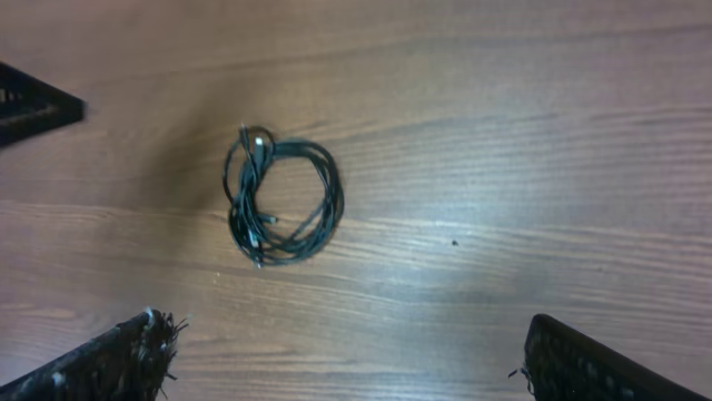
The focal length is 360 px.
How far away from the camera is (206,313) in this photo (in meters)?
0.478

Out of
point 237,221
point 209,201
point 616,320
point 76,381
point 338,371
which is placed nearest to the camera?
point 76,381

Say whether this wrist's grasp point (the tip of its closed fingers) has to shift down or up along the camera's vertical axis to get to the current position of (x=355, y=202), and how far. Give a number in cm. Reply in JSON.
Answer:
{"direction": "up", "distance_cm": 3.1}

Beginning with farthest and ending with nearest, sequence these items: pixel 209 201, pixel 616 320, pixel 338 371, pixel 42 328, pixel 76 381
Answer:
pixel 42 328 → pixel 209 201 → pixel 338 371 → pixel 616 320 → pixel 76 381

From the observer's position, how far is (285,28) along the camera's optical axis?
19.48 inches

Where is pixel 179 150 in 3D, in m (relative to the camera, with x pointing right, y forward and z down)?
(-0.252, 0.523, -0.070)

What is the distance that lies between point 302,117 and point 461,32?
0.218 meters

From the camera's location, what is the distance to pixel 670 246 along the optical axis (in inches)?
13.31

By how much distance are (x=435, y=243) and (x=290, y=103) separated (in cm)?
25.9

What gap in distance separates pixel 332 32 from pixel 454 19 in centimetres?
15.5

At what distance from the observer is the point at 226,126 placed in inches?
19.85

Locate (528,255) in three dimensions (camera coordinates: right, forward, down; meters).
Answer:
(0.183, 0.373, 0.059)

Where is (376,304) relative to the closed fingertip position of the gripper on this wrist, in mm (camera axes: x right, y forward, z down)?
(28, 319, 86)

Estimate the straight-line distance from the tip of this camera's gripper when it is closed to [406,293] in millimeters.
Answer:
324

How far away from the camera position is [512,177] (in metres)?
0.386

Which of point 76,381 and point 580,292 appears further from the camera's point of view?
point 580,292

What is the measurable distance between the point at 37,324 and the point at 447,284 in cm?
63.6

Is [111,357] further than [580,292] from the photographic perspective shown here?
No

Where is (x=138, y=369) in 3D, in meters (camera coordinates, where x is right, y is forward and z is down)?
(-0.047, 0.078, 0.037)

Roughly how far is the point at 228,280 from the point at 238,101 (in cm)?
24.4

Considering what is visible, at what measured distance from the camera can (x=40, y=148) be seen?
24.10 inches

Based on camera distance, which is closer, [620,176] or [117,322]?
[620,176]

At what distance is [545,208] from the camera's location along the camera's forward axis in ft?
1.224

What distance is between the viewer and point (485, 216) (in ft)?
1.278

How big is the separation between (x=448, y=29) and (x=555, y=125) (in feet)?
0.544

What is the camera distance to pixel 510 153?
390mm

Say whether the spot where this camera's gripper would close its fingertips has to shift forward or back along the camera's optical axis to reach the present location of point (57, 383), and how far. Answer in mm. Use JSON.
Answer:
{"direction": "back", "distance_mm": 35}
